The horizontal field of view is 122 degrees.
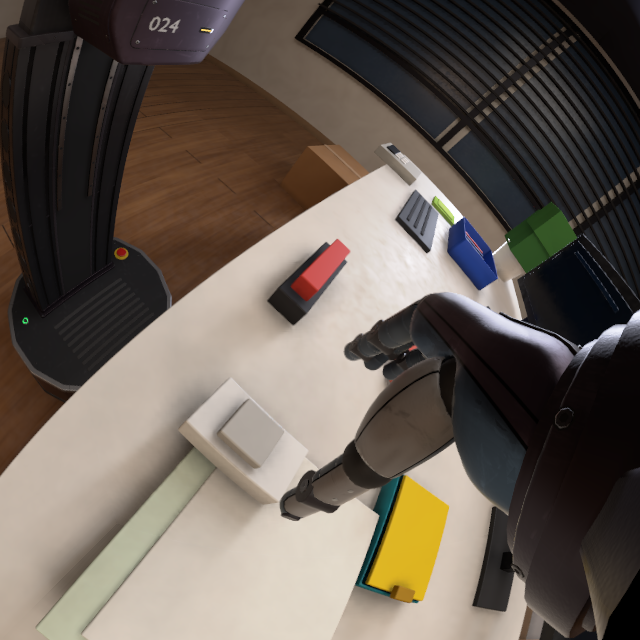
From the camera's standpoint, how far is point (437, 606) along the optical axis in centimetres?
28.9

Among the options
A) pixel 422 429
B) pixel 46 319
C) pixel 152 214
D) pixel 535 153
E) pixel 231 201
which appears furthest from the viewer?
pixel 535 153

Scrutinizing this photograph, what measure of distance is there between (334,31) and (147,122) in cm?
209.5

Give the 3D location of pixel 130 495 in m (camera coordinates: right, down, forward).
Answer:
(-0.167, 0.155, 0.197)

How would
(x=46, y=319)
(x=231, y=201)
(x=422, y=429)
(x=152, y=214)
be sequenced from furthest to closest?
(x=231, y=201)
(x=152, y=214)
(x=46, y=319)
(x=422, y=429)

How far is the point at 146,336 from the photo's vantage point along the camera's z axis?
28.0 centimetres

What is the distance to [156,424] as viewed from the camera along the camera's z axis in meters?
0.246

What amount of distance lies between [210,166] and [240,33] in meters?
2.462

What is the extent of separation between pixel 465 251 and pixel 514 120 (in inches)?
89.61

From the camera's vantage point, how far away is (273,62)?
2.432 metres

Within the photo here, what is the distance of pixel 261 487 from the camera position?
0.727ft

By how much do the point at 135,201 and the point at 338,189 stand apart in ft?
3.911

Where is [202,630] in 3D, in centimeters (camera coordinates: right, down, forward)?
(-9.1, 24.2, 13.1)

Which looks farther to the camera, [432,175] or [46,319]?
[432,175]

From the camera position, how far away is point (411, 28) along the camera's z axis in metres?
1.764

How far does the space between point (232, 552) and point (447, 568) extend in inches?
14.82

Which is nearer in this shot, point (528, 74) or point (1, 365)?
point (1, 365)

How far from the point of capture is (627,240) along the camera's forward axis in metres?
1.888

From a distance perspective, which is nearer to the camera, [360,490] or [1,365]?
[360,490]

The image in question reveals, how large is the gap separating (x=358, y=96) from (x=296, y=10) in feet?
4.218

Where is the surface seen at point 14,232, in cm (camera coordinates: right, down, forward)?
(-64.3, -18.4, 37.9)

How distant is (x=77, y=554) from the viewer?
0.138 m

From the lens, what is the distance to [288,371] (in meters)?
0.367
